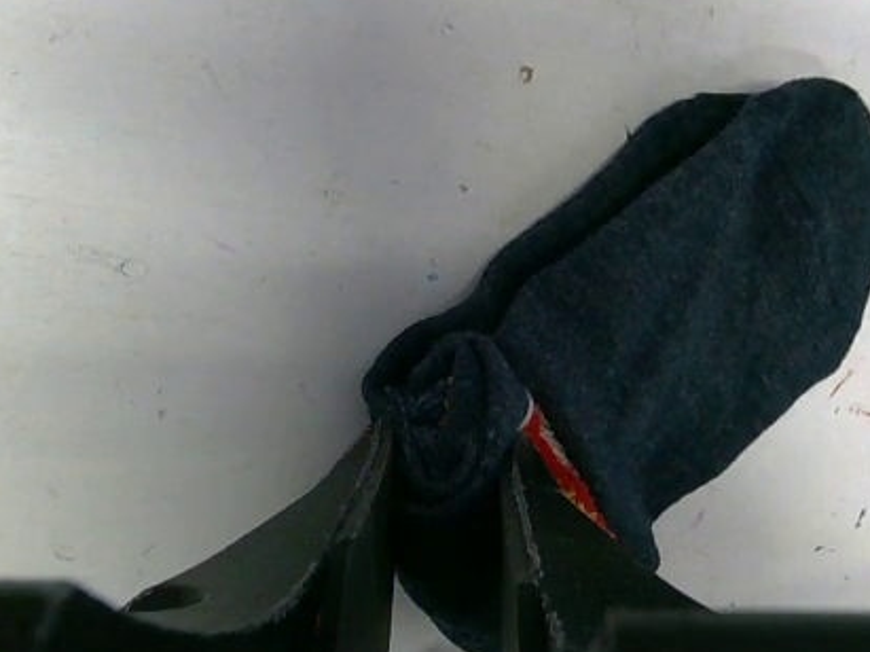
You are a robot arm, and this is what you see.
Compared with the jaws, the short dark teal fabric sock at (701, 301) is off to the right.
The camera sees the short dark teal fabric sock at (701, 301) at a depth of 7 in.
